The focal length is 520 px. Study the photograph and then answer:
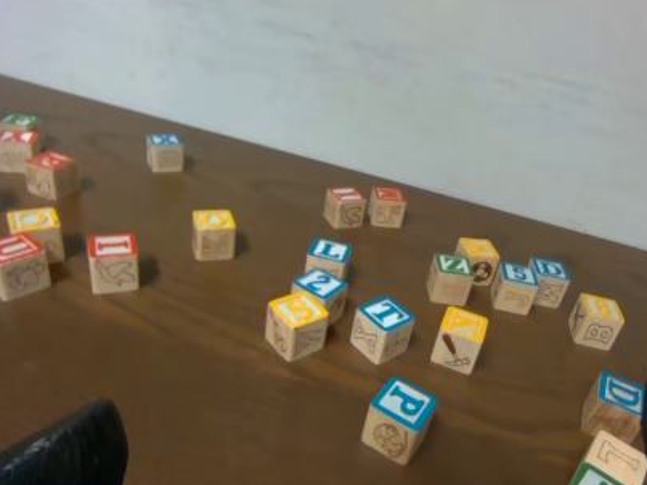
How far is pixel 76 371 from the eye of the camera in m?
0.32

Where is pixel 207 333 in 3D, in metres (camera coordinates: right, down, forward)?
(-0.077, 0.062, 0.362)

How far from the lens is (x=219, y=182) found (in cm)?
56.0

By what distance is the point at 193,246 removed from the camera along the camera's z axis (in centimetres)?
44.8

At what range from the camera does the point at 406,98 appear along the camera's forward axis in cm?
58.1

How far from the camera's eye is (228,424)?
298 millimetres

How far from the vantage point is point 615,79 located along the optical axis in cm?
50.4

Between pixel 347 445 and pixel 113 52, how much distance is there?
0.58m

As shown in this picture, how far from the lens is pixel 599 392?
0.31 meters

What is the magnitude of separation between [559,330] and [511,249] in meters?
0.12

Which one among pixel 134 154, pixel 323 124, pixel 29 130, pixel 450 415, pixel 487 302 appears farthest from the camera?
pixel 323 124

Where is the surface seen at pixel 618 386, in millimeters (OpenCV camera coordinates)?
(191, 93, 315)

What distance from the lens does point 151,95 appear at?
0.68 meters

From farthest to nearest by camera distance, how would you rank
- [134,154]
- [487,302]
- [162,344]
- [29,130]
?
1. [134,154]
2. [29,130]
3. [487,302]
4. [162,344]

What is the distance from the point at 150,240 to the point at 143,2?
13.28 inches

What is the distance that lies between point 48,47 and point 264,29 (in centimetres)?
29.6

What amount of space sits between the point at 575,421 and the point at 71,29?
70.2cm

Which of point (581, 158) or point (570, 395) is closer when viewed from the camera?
point (570, 395)

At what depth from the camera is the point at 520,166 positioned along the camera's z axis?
1.880ft

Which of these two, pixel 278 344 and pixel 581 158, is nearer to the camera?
pixel 278 344

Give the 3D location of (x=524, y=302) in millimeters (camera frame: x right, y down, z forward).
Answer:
(169, 51, 422)

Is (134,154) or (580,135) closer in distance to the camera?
(580,135)

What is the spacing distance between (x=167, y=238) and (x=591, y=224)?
1.502 feet
